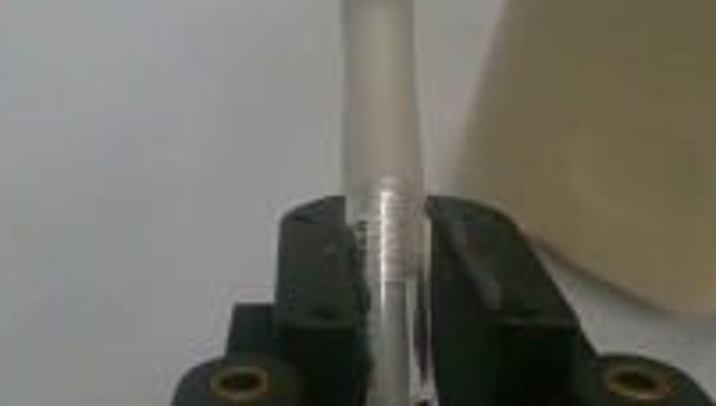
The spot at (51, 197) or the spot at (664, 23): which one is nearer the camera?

the spot at (664, 23)

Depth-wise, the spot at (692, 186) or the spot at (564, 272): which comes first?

the spot at (692, 186)

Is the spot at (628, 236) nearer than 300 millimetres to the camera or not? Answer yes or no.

yes

